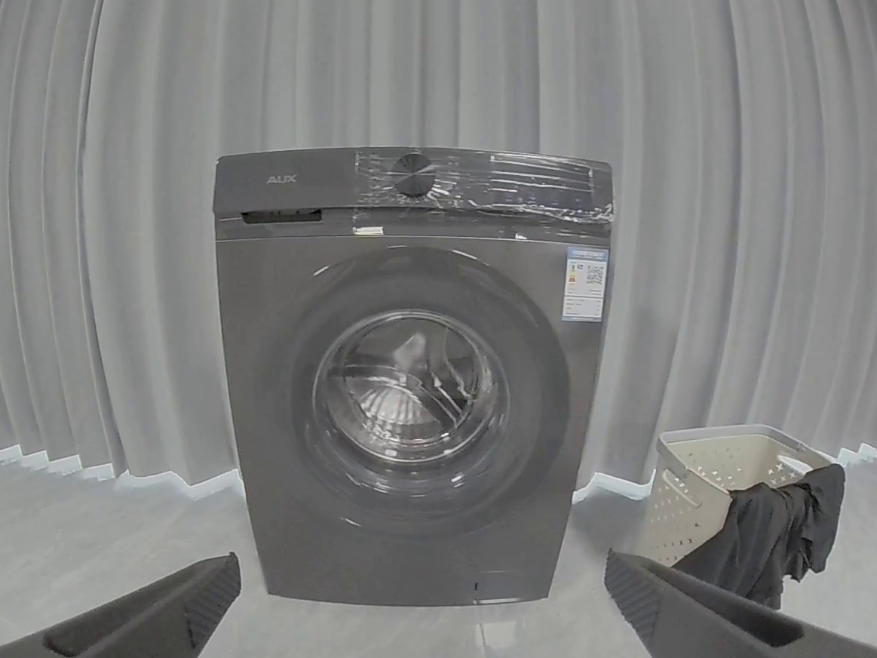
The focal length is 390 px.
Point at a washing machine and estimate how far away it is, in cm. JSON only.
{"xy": [412, 305], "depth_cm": 55.0}
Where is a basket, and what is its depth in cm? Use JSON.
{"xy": [679, 518], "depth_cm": 64.5}
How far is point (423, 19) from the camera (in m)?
0.856
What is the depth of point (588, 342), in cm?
58.4
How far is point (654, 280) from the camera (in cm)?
99.2
